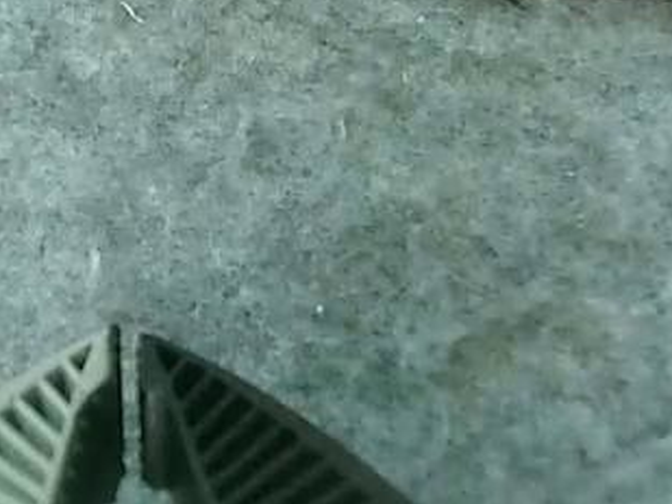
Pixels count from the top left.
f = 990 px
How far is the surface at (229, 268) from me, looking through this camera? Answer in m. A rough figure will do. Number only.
0.16
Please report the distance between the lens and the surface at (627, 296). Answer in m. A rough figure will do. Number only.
0.16
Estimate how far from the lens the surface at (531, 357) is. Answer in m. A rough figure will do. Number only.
0.16
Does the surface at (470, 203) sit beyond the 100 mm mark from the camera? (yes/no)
Yes.
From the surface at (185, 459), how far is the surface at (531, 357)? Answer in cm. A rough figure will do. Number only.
7
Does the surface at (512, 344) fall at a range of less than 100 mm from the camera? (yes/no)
No.
